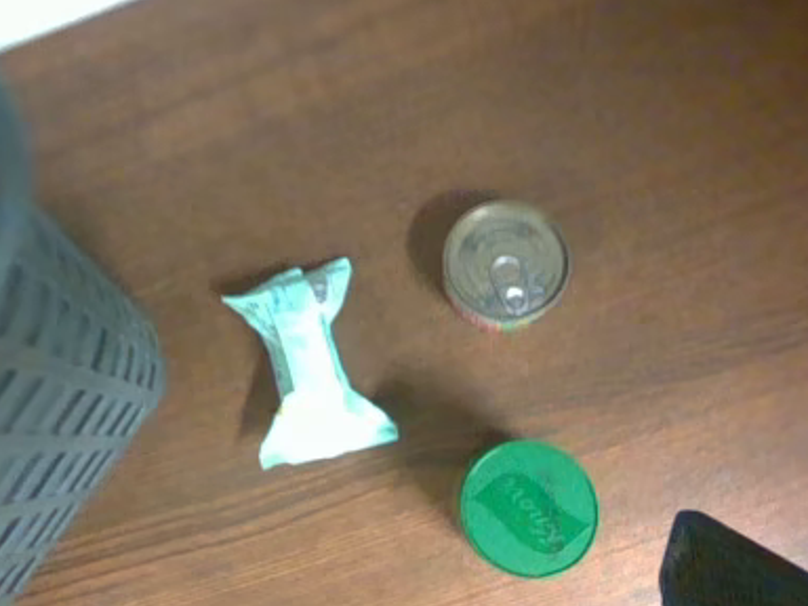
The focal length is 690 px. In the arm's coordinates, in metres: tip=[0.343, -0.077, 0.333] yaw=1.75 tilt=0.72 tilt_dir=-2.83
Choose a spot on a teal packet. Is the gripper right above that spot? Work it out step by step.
Teal packet: at (329, 423)
Spot straight below the gripper: (389, 508)
Offset right in the image ≈ -0.033 m
Offset up in the image ≈ 0.048 m
Image right, in the arm's axes = (cos(yaw), sin(yaw)) = (cos(1.75), sin(1.75)) = (-0.178, 0.984)
Image up, in the arm's axes = (-sin(yaw), cos(yaw)) = (-0.984, -0.178)
Move = offset right × image right + offset up × image up = -0.033 × (-0.178, 0.984) + 0.048 × (-0.984, -0.178) = (-0.041, -0.041) m
New position = tip + move = (0.343, -0.077) + (-0.041, -0.041) = (0.302, -0.118) m
Length of the move = √((-0.041)² + (-0.041)²) = 0.058 m
Lined up (within 0.02 m)? 0.058 ≥ 0.02, so no
